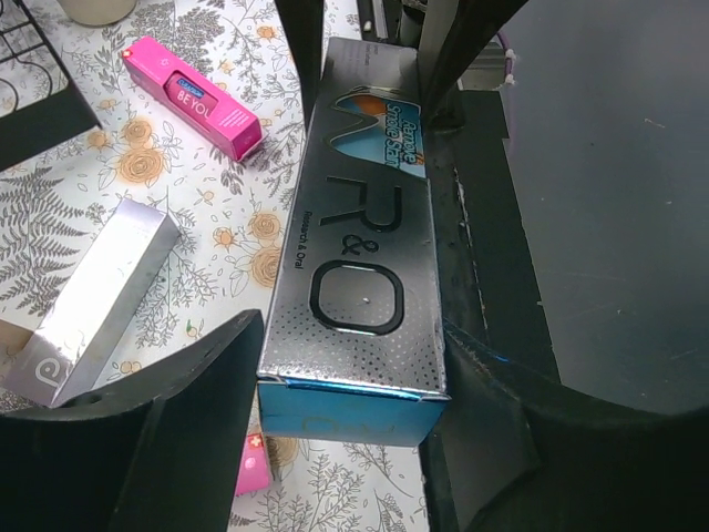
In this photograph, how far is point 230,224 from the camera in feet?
1.32

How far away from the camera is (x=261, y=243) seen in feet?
1.31

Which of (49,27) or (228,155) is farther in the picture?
(49,27)

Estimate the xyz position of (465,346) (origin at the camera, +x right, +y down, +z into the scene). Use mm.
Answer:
(31, 19, 110)

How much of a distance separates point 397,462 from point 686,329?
28.9cm

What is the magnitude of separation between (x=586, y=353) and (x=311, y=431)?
333 mm

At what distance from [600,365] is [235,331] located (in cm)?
35.9

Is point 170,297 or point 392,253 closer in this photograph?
point 392,253

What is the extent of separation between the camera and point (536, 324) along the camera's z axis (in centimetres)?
38.2

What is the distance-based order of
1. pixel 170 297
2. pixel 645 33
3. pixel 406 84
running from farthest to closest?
pixel 645 33 → pixel 170 297 → pixel 406 84

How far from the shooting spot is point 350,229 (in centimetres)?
13.7

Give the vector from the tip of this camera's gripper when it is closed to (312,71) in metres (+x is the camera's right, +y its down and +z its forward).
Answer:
(-0.012, -0.100, 0.029)

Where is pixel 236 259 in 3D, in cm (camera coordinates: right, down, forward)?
(-9.8, -0.9, 39.1)

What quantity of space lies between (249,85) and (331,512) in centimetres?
41.5

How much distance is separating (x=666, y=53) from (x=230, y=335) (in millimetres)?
636

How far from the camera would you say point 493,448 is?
8.4cm

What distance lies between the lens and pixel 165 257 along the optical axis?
1.269 feet

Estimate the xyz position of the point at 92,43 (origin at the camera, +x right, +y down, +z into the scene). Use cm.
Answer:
(-28.1, -25.1, 47.7)

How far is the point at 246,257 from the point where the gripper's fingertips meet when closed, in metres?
0.26

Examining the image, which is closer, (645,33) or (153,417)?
(153,417)

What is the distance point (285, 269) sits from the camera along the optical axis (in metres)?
0.13

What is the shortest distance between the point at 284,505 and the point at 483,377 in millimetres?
287

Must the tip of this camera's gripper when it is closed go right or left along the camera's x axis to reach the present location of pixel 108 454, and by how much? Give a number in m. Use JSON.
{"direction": "left", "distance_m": 0.031}

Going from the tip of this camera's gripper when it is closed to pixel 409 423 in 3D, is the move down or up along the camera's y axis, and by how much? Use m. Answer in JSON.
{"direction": "down", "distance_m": 0.024}

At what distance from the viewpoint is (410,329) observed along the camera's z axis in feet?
0.38

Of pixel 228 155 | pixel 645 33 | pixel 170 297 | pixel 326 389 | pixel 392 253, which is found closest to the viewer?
pixel 326 389

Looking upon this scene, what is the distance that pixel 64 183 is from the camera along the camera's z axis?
41.1 centimetres
